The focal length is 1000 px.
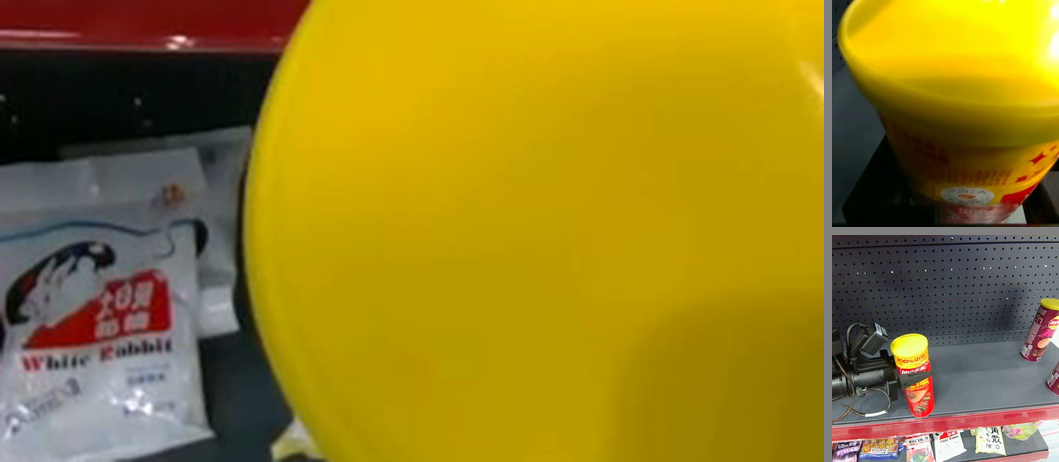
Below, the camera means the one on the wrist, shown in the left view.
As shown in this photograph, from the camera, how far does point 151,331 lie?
0.673 meters

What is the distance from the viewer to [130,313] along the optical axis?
0.678m

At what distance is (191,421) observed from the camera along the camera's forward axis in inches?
25.88

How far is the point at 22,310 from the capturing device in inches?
27.08

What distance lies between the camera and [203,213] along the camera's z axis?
723 millimetres

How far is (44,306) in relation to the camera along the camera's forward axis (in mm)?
687

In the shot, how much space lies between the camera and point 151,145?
761 mm

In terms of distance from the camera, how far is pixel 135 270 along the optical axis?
2.273ft

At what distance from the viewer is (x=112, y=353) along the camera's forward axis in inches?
26.41
